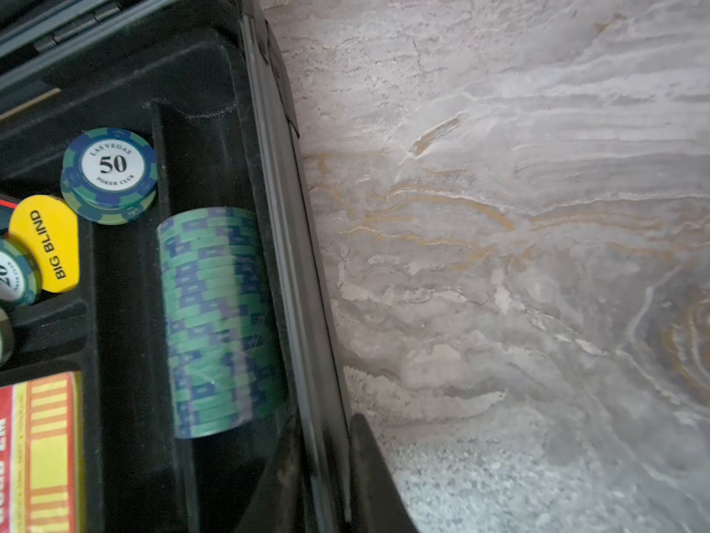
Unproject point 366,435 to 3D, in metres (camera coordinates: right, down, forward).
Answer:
(0.002, 0.039, 0.075)

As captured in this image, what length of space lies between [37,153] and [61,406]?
0.121 metres

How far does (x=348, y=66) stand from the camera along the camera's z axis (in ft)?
0.489

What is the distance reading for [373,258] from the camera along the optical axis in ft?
0.441

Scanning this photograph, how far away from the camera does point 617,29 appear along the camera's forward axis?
13.3cm

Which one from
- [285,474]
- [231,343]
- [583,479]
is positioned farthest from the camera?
[583,479]

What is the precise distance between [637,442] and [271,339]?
0.131 m

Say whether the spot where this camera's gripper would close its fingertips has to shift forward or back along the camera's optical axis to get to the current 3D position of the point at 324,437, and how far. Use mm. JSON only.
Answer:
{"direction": "back", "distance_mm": 21}

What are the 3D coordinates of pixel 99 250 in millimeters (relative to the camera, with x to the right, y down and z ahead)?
(-121, -7, 130)

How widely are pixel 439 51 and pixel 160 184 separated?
5.53 inches

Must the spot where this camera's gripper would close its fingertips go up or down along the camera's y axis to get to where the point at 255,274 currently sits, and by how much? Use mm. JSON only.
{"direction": "up", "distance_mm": 47}

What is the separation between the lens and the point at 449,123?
138 millimetres

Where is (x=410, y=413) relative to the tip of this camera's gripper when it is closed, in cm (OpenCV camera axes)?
(3.0, 0.6, 2.9)

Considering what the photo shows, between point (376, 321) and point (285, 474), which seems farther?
point (376, 321)

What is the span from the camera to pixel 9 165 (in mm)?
141

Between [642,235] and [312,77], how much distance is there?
0.155 metres

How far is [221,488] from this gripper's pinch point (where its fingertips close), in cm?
5.7

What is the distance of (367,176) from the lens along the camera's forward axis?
14.0 cm

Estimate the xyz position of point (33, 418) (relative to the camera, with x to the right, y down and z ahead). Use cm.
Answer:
(-13.9, 6.1, 11.7)

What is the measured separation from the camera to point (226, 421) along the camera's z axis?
8.8 cm

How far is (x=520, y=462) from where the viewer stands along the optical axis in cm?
11.7

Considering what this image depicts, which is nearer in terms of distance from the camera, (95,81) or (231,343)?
(231,343)

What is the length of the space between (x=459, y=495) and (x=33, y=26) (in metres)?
0.244

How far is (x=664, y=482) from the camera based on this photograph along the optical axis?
4.37 inches

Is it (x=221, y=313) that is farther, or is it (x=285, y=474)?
(x=221, y=313)

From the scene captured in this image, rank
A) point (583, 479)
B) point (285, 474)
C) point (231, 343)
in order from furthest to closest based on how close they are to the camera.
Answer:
point (583, 479)
point (231, 343)
point (285, 474)

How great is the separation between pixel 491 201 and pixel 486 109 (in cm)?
4.0
